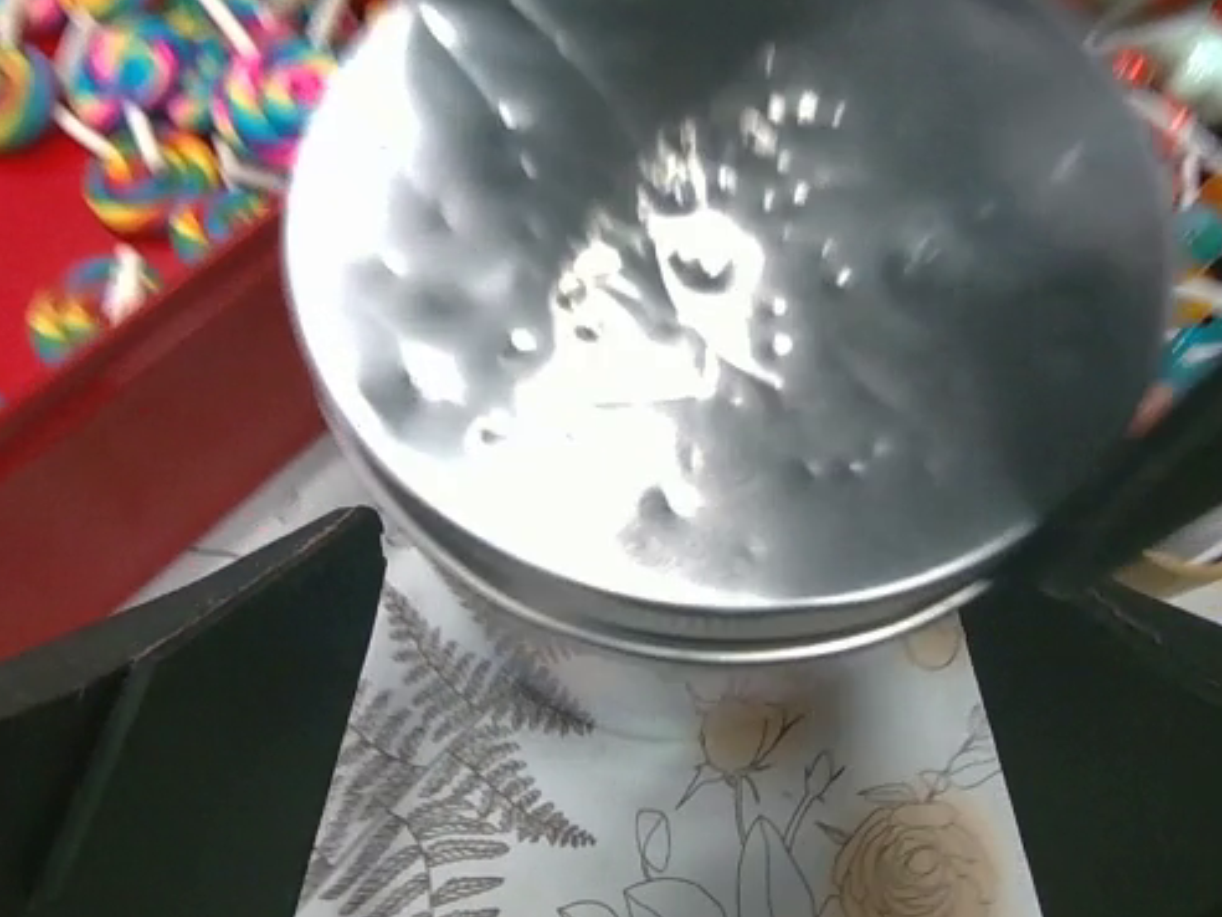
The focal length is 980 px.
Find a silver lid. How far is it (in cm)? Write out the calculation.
Position in the image: (731, 244)
Edge pixels: (287, 247), (1166, 283)
Size in the image = sqrt((1166 - 287)**2 + (283 - 247)**2) = 880 px
Physical size ~ 7.8 cm
Depth = focal length * physical size / size in the image = 980 * 7.8 / 880 = 8.7 cm
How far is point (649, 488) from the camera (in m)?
0.08
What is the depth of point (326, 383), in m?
0.08
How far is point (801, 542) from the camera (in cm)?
7.7
